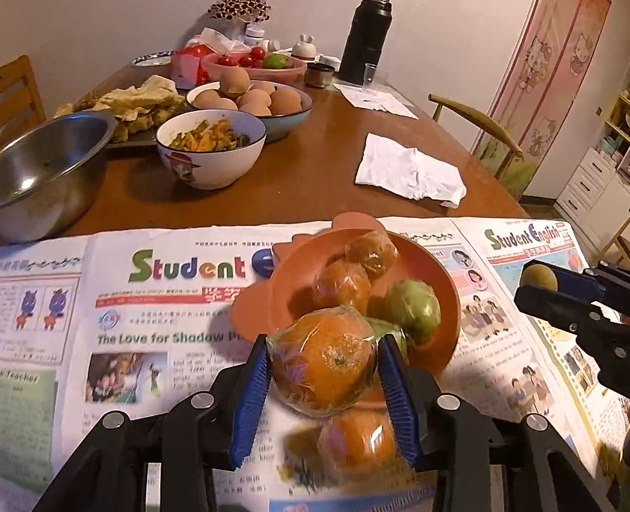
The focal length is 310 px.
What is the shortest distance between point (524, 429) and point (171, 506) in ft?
0.28

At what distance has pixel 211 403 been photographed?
0.244ft

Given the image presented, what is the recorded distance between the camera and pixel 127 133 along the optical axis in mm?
352

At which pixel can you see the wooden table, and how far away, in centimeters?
(313, 181), 34.9 centimeters

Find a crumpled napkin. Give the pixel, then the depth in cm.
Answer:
(408, 171), 40.8 cm

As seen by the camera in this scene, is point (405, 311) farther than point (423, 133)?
No

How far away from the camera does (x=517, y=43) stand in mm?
1066

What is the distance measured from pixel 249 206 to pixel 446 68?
4.497 feet

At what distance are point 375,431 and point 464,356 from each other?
12.2 centimetres

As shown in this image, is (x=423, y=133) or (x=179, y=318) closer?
(x=179, y=318)

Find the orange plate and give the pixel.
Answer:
[443, 301]

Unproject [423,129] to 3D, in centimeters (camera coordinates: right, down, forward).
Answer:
(23.1, -27.4, 59.2)

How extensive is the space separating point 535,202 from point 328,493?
2989mm

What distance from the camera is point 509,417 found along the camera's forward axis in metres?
0.18

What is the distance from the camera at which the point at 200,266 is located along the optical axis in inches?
8.84

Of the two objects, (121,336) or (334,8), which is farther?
(334,8)

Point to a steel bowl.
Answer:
[40, 171]

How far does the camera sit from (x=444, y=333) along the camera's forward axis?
0.673 feet

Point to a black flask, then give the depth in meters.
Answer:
[366, 37], 0.656 meters

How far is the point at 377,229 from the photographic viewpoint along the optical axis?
259mm

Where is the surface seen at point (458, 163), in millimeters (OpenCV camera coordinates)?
(258, -170, 497)

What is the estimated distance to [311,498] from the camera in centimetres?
13.1
